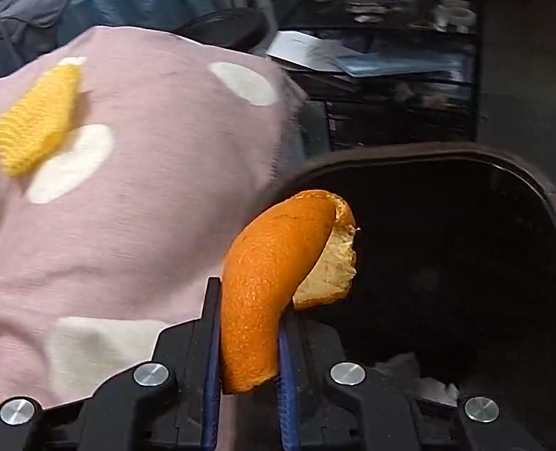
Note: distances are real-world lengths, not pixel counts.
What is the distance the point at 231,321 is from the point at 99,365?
10.0cm

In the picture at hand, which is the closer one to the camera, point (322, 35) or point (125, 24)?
point (322, 35)

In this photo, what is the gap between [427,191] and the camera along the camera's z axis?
1.038ft

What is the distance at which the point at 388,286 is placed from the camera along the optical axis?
400 millimetres

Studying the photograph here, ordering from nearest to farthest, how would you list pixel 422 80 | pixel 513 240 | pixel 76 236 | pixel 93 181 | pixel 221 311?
pixel 221 311
pixel 76 236
pixel 93 181
pixel 513 240
pixel 422 80

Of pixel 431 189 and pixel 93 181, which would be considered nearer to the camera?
pixel 93 181

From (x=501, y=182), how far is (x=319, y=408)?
10.70 inches

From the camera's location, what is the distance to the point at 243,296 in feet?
0.336

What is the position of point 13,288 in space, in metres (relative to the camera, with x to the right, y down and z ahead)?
(-0.137, 0.036, 0.197)

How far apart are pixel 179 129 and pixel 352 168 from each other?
12.6cm

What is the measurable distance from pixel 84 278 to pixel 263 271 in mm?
135

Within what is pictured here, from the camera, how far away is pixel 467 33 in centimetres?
55.1

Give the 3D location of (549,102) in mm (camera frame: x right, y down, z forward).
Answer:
(1036, -435, 1377)

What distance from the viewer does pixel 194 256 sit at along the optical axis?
0.248 m

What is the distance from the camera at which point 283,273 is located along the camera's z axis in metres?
0.107

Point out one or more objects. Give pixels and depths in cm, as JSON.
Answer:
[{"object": "open dark trash bin", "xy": [499, 269], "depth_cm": 32.6}, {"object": "orange peel", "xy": [275, 285], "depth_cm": 10.5}]

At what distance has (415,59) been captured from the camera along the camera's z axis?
0.706m

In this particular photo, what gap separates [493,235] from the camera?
31.6 centimetres
